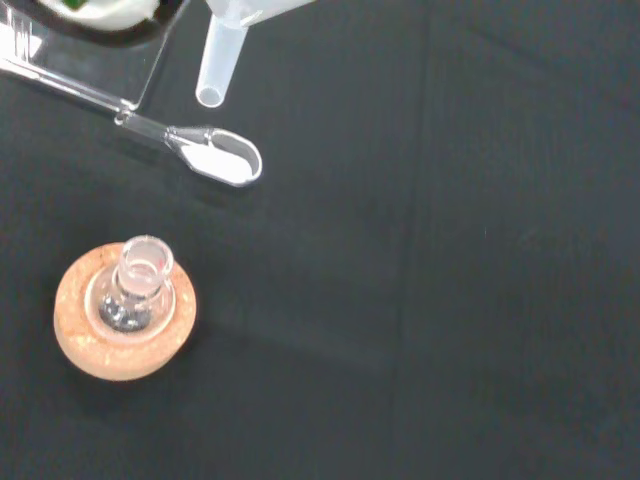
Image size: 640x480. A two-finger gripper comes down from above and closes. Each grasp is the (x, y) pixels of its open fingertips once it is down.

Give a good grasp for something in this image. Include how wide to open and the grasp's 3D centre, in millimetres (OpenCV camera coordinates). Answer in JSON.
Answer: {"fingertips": [[92, 246], [193, 278]], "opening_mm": 57, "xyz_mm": [-100, 12, 343]}

